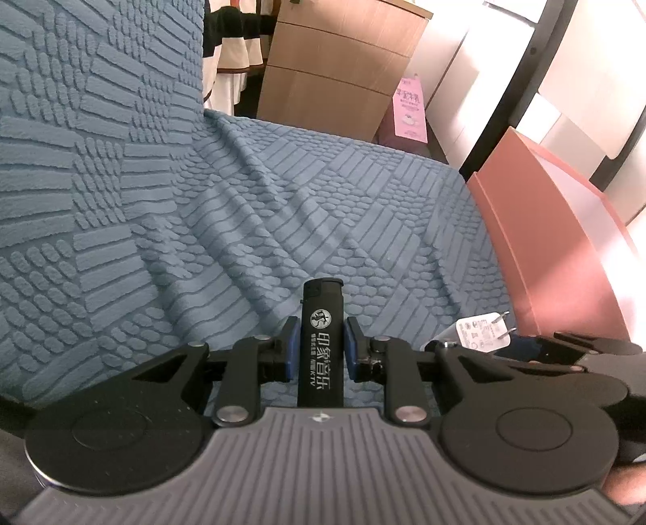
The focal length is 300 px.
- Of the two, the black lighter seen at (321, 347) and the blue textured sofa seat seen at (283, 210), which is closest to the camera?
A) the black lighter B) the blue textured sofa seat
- A
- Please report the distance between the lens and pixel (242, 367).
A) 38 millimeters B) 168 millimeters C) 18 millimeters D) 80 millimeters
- D
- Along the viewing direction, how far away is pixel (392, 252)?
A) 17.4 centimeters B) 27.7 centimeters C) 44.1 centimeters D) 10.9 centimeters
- B
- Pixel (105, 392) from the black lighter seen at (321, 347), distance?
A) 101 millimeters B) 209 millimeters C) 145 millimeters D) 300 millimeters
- A
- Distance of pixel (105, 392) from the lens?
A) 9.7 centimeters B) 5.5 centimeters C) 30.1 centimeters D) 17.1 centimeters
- B
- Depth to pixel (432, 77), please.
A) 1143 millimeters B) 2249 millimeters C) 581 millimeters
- A
